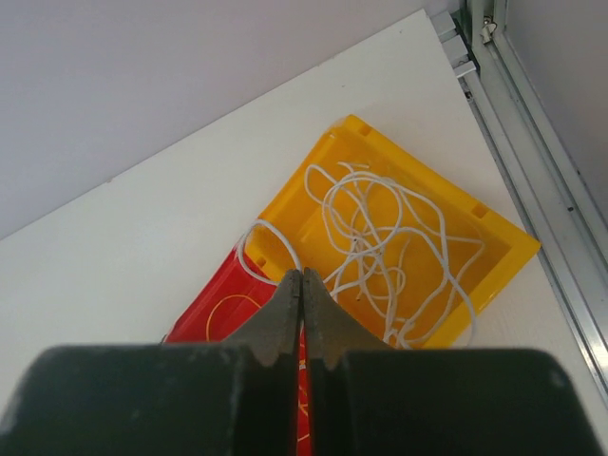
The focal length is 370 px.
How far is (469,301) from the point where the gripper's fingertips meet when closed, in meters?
0.105

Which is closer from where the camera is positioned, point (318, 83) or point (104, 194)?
point (318, 83)

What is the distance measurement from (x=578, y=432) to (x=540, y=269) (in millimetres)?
266

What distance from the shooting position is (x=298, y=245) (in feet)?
1.070

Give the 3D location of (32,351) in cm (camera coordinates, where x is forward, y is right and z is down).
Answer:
(46.5, -34.5, 15.0)

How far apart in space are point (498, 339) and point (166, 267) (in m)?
0.317

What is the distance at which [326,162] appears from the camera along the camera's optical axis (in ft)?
0.969

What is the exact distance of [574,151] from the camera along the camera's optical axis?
0.288 meters

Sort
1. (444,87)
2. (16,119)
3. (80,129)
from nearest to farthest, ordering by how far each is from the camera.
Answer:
(444,87), (16,119), (80,129)

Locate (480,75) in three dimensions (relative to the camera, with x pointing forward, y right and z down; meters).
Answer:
(0.323, 0.154, -0.138)

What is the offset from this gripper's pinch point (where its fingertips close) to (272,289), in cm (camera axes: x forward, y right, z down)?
(17.5, -2.7, 3.2)

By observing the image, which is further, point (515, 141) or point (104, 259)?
point (104, 259)

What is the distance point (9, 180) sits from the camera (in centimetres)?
42.1

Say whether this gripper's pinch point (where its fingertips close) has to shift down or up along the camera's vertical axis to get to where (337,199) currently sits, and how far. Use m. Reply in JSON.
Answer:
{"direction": "up", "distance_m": 0.046}

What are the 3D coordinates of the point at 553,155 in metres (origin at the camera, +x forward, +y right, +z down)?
(0.303, 0.205, -0.064)

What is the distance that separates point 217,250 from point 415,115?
0.224 metres

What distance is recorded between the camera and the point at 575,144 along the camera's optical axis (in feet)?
0.924

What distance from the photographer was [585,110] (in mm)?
248

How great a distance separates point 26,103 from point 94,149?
83 millimetres

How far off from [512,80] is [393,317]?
24.1 centimetres

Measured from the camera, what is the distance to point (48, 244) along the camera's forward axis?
1.615 ft

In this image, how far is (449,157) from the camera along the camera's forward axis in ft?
0.963

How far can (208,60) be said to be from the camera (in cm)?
32.6

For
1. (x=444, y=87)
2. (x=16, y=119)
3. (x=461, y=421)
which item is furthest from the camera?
(x=16, y=119)

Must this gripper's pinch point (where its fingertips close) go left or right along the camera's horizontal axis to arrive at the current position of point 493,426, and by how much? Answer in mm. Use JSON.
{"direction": "right", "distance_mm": 16}

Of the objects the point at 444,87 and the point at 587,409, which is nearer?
the point at 587,409

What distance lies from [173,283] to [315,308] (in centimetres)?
32.0
